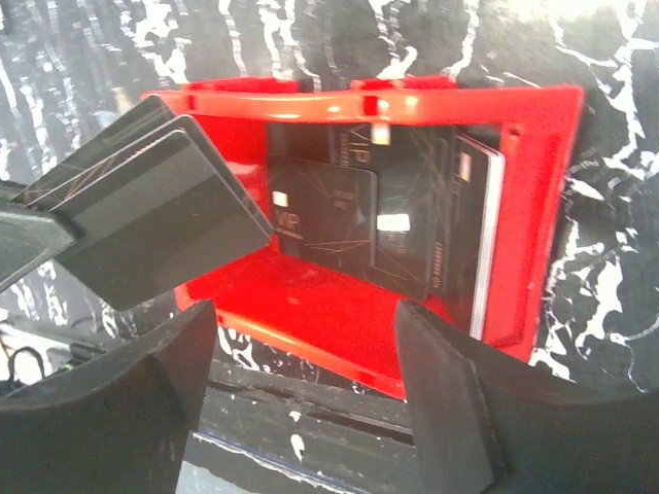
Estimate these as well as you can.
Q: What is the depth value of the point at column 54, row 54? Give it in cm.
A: approx. 37.4 cm
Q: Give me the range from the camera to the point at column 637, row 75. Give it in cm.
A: approx. 17.2 cm
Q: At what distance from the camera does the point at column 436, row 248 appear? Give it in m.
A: approx. 0.224 m
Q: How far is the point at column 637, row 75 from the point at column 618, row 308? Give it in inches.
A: approx. 3.9 in
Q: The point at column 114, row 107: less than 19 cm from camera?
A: no
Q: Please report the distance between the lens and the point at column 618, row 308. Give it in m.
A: approx. 0.203 m
